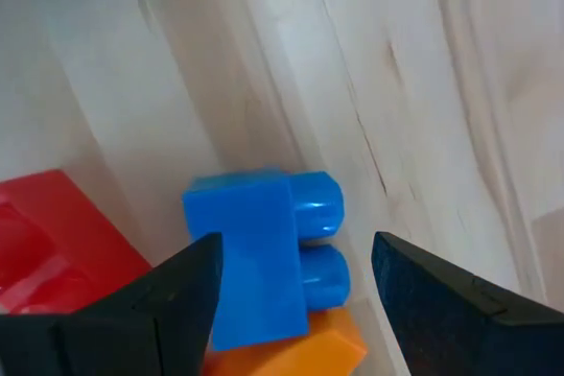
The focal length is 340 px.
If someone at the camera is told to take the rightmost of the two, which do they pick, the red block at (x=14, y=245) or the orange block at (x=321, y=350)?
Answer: The orange block.
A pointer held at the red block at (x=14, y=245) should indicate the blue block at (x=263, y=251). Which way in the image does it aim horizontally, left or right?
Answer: Right.
